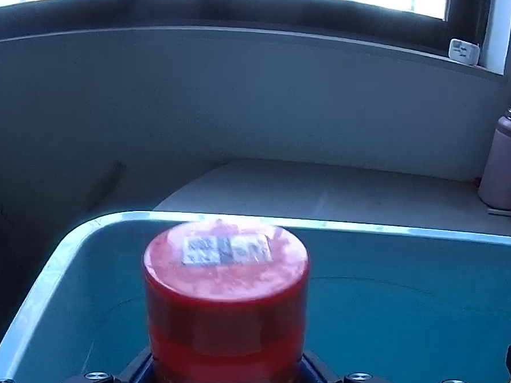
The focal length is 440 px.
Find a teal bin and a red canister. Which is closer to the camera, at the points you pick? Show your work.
Teal bin: pixel (407, 306), depth ≈ 25.5 cm
Red canister: pixel (225, 282), depth ≈ 10.6 cm
Comparison: 10.6 < 25.5
Closer to the camera: red canister
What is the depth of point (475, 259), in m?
0.241
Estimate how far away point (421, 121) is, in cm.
73.0
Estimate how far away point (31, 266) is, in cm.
85.1
